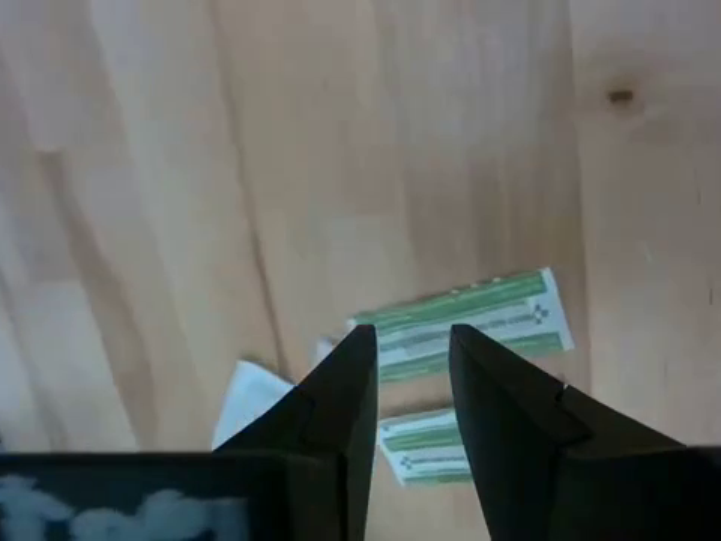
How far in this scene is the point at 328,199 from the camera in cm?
13.7

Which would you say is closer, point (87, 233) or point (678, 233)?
point (678, 233)

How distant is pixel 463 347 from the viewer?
92 mm

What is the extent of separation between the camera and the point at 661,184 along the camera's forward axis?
104 millimetres

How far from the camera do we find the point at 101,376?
20.0 cm

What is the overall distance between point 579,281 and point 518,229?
1.9cm

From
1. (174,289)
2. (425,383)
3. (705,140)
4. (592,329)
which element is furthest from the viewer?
(174,289)

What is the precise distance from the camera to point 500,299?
0.126 meters

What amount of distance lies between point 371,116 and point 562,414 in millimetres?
87

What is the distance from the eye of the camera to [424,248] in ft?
0.427

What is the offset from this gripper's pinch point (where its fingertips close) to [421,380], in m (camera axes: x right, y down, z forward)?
(0.003, 0.014, 0.034)

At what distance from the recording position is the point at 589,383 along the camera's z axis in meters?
0.124

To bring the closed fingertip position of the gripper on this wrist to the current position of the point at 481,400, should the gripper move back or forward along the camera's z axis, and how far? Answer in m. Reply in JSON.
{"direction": "back", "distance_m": 0.025}

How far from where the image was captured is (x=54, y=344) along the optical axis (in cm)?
20.5

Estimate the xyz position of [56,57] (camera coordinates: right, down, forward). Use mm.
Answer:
(-97, -68, 158)

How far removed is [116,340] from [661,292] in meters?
0.183

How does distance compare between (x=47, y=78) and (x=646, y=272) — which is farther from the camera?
(x=47, y=78)

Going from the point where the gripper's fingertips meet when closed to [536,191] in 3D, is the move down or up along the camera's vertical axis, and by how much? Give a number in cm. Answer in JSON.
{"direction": "up", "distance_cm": 3.8}

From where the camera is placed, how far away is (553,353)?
0.125 m

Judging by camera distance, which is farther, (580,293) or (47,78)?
(47,78)

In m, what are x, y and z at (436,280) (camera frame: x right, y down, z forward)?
(0.021, 0.003, 0.132)

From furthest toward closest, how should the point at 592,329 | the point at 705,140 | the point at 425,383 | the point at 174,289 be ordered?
the point at 174,289 → the point at 425,383 → the point at 592,329 → the point at 705,140

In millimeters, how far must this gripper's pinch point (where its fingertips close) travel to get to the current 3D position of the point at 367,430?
33

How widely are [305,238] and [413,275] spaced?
0.034 m

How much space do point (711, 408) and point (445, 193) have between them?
0.084 metres

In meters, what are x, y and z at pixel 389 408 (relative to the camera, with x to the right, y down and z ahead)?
(0.009, 0.042, 0.150)

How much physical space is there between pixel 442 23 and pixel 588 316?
79mm
